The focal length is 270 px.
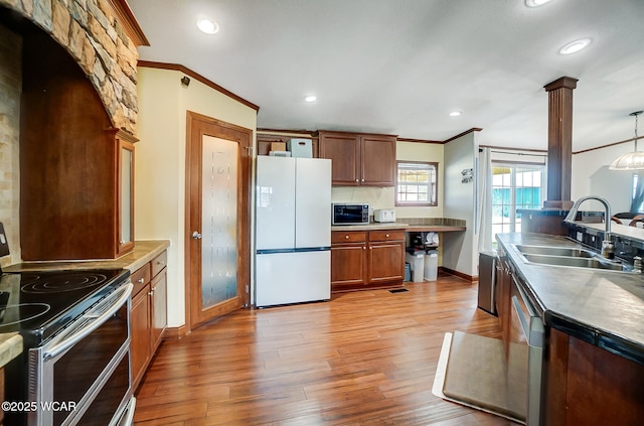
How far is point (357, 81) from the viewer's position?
8.69 feet

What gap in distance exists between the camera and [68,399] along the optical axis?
36.9 inches

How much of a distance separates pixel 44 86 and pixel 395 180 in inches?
171

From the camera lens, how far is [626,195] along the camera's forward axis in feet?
16.9

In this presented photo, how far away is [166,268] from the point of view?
2.42 meters

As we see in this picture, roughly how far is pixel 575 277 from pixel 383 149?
11.1 feet

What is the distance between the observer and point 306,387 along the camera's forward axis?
186cm

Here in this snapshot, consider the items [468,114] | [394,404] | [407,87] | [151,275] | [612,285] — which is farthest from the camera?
[468,114]

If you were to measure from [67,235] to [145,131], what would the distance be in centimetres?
112

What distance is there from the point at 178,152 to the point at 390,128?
301 cm

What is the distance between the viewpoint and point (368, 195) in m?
4.68

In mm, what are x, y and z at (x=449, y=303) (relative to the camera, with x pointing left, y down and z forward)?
(-1607, 1143, 3441)

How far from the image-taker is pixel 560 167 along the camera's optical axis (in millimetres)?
2660

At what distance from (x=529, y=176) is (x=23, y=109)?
6976 mm

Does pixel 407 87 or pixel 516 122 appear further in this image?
pixel 516 122

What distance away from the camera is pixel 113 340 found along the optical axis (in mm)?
1270

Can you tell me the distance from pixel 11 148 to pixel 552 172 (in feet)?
13.8

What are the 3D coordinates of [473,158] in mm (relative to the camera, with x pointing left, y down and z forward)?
(-2378, -853, 4281)

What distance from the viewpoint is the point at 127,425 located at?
1335 millimetres

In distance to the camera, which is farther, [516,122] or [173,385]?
[516,122]

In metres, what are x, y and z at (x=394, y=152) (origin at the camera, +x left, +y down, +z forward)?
(-1.19, -0.99, 4.46)

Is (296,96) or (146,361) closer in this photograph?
(146,361)

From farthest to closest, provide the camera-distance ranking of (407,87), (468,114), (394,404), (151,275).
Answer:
1. (468,114)
2. (407,87)
3. (151,275)
4. (394,404)
